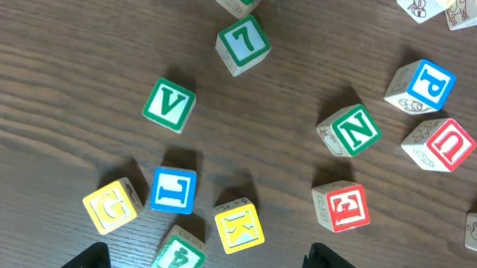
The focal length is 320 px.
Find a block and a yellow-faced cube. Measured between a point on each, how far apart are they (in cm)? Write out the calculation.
Block: pixel (244, 47), depth ≈ 23.6 cm
Yellow-faced cube: pixel (114, 203), depth ≈ 23.1 cm
Gap in the image plane ≈ 14.7 cm
Depth gap = 23.6 − 23.1 = 0.5 cm
Distance = √(gap in the image plane² + depth gap²) = √(14.7² + 0.5²) = 14.7 cm
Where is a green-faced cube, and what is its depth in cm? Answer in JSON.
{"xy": [350, 132], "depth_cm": 23.7}
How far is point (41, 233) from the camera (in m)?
0.26
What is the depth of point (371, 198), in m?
0.27
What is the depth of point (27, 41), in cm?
26.0
